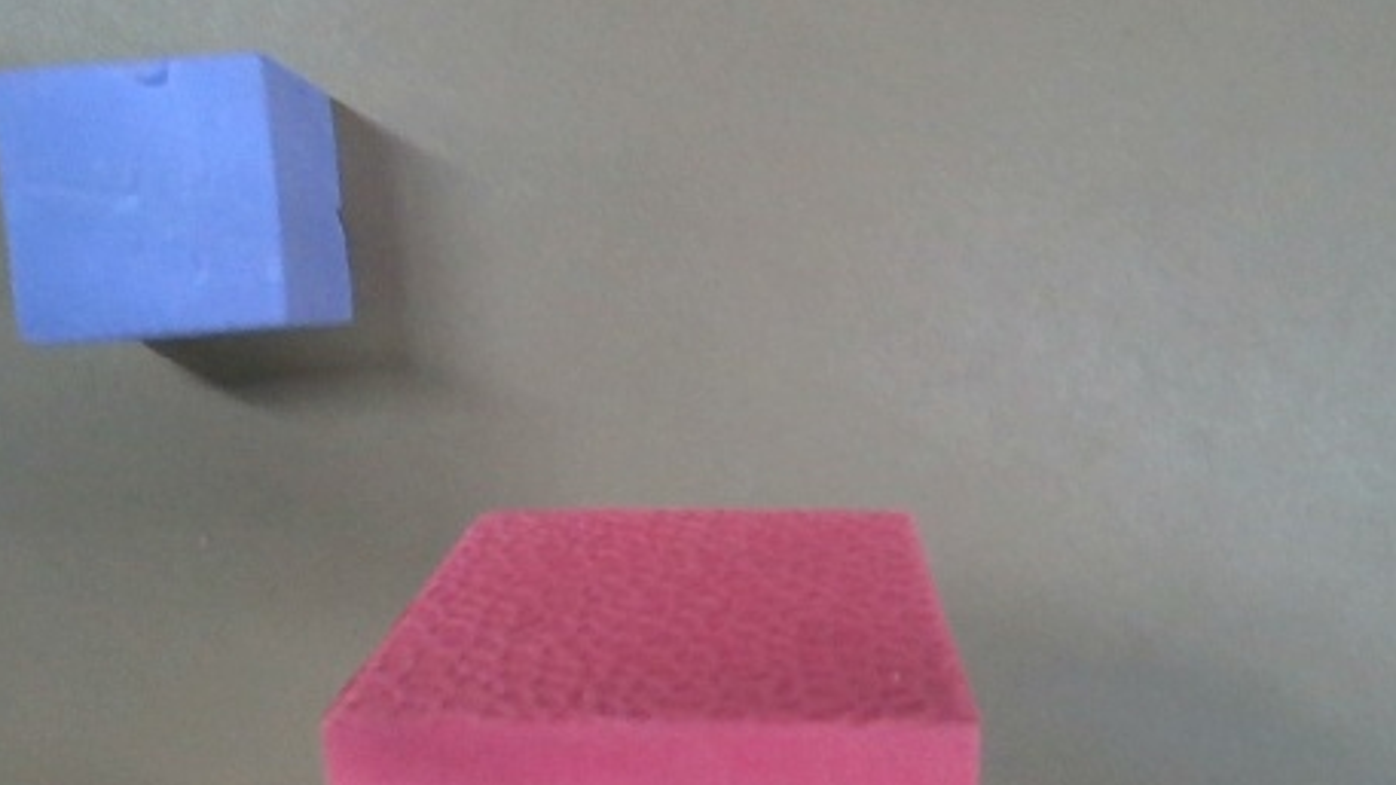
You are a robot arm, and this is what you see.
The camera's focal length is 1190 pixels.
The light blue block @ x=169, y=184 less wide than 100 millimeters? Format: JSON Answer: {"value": true}
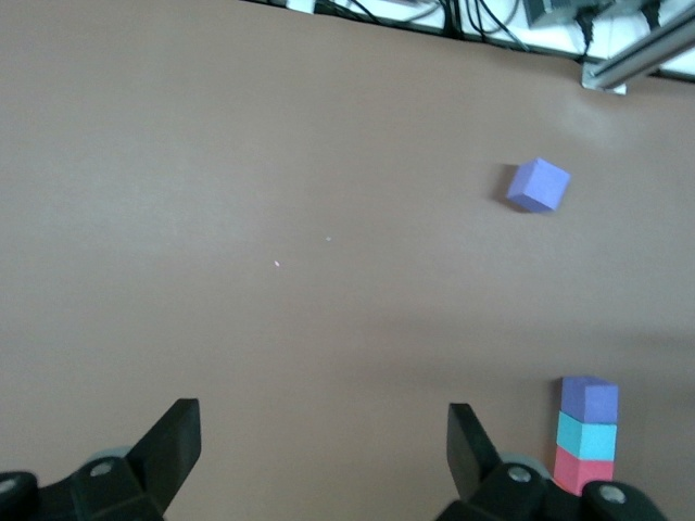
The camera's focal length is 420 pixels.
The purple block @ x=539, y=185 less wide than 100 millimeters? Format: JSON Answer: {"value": true}
